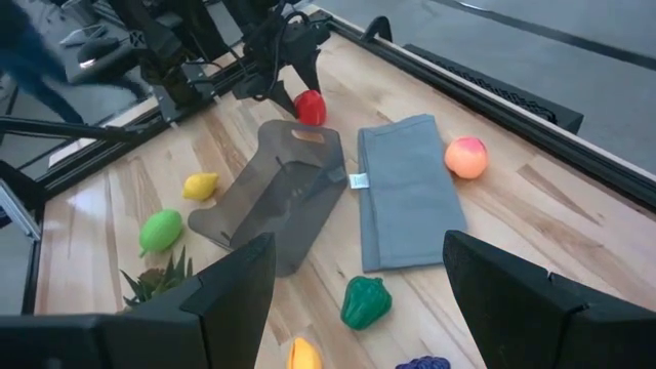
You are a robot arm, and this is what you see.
Q: lateral offset of the pink-orange peach at pixel (465,155) from the end effector's fingertips.
[a] right: 15.6 centimetres
[b] left: 15.6 centimetres
Answer: [a] right: 15.6 centimetres
Would a 21 centimetres advance of the TCP along its approach vector fall short of the pink-orange peach at pixel (465,155)?
[a] Yes
[b] No
Answer: [a] Yes
How far should the end effector advance along its axis to be level with the grey-blue cloth at pixel (411,210)?
[a] 27.9 centimetres
[b] 19.6 centimetres
Answer: [a] 27.9 centimetres
Could you tell me how far to the left or right the grey-blue cloth at pixel (411,210) is from the fingers?
[a] right: 9.1 centimetres
[b] left: 9.1 centimetres
Answer: [a] right: 9.1 centimetres
